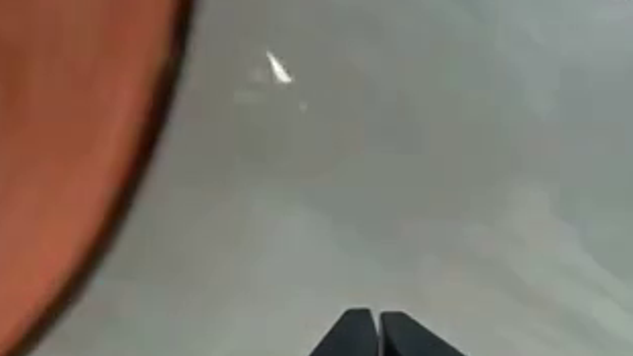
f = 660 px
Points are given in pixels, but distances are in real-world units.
distance from the spot at (263,167) to the spot at (432,147) is roughly 1.4 inches
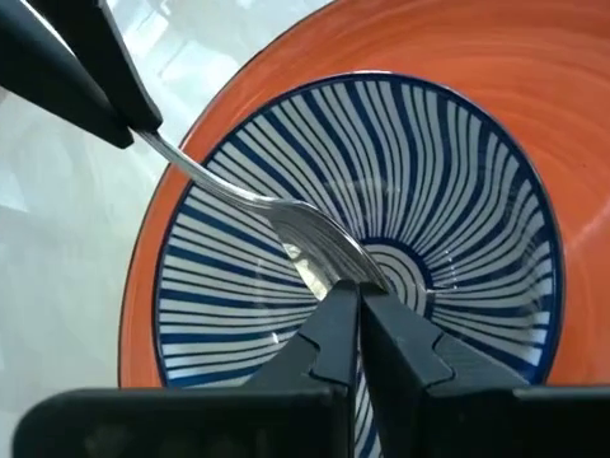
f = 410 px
distance from the spot at (511,395) to the spot at (383,368) is roughly 1.7 inches
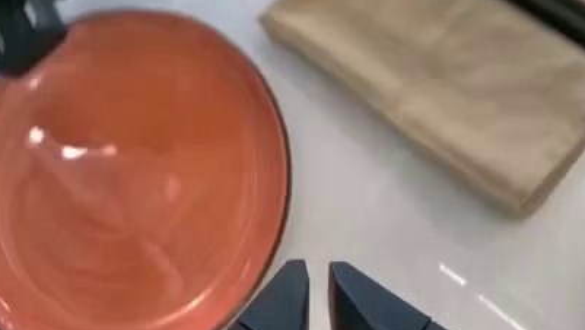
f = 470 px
distance from the spot at (196,250) to the spot at (267,305) is roughly 10.0 inches
